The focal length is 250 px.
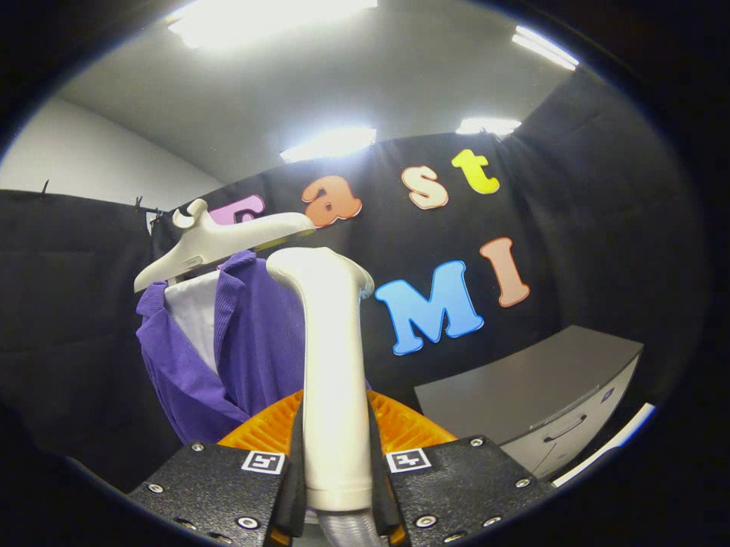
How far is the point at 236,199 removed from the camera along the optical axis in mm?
916

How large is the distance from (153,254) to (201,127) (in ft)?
7.156

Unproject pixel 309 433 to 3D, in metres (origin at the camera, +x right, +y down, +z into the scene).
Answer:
(-0.021, 0.077, 0.082)

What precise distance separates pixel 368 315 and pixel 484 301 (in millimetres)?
448

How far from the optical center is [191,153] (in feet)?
7.212

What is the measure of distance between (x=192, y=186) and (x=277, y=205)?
7.401ft

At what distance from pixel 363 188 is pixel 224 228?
2.389ft

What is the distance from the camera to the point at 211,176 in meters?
2.748

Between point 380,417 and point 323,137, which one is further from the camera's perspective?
point 323,137

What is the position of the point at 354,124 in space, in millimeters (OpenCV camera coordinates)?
(-58, -2087, 2522)

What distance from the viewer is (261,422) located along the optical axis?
8.2cm

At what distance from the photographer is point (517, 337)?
837 mm

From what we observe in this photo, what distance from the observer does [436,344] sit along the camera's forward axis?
0.844 m

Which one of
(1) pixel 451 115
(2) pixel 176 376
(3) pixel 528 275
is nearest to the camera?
(2) pixel 176 376

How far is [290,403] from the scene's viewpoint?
0.105 m

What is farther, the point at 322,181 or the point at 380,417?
the point at 322,181

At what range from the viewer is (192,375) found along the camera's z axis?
0.263 m
